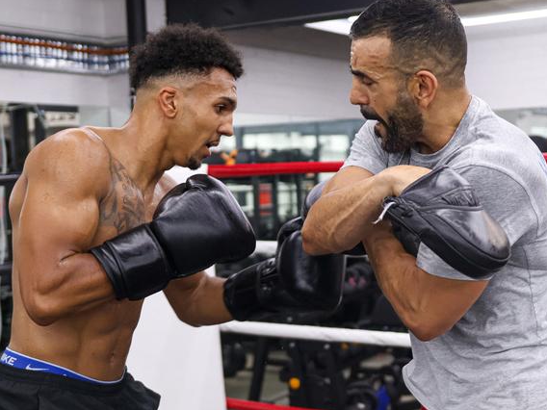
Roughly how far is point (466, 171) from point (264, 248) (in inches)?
53.5

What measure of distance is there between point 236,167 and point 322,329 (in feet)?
2.01

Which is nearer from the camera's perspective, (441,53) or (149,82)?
(441,53)

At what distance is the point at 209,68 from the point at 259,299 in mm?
542

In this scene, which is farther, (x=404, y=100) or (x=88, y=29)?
(x=88, y=29)

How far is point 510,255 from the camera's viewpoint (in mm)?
1213

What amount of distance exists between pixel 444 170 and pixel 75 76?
17.4 feet

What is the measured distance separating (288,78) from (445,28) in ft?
21.7

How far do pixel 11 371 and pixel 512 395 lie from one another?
0.94 meters

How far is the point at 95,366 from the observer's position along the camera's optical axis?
1.54m

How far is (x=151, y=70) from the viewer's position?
64.7 inches

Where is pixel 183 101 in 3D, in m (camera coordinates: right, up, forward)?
(-0.19, 0.22, 1.61)

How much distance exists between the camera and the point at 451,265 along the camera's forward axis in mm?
1086

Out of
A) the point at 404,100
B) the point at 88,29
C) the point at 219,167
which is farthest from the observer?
the point at 88,29

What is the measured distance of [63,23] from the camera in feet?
19.3

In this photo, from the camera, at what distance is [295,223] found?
1.80 meters

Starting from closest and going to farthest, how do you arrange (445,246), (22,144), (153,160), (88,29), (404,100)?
1. (445,246)
2. (404,100)
3. (153,160)
4. (22,144)
5. (88,29)

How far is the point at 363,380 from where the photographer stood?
4353 millimetres

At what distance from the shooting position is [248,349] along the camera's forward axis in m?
5.79

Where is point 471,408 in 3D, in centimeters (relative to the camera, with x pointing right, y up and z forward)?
(32, -33, 123)

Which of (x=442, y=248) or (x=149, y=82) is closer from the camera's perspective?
(x=442, y=248)

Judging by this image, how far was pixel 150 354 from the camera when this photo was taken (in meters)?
2.26

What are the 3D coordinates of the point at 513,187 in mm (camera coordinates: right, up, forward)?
(363, 27, 1151)
